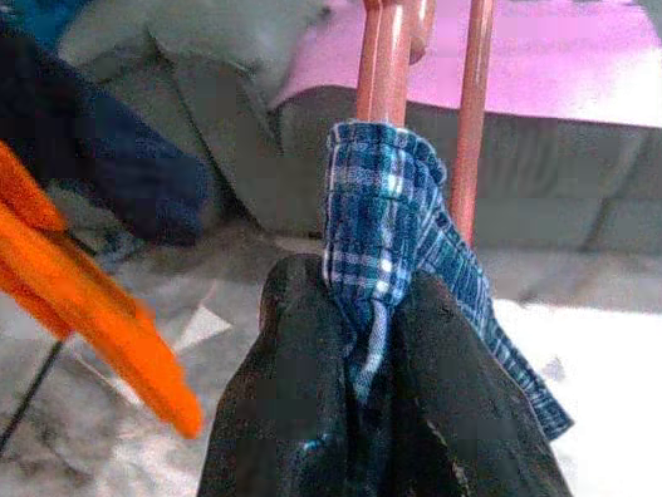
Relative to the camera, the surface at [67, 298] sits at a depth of 499mm.
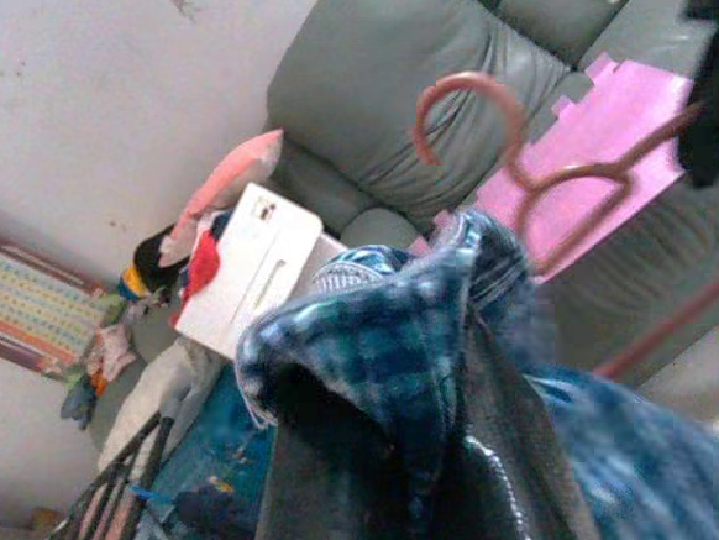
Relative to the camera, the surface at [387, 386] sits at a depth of 60mm.
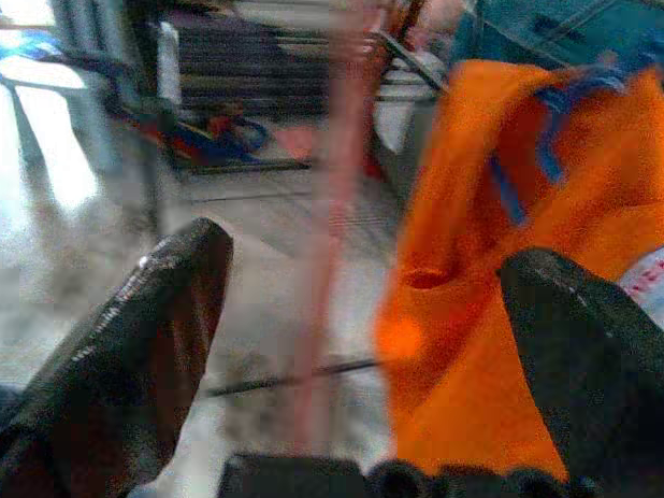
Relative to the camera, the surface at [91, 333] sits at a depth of 61mm.
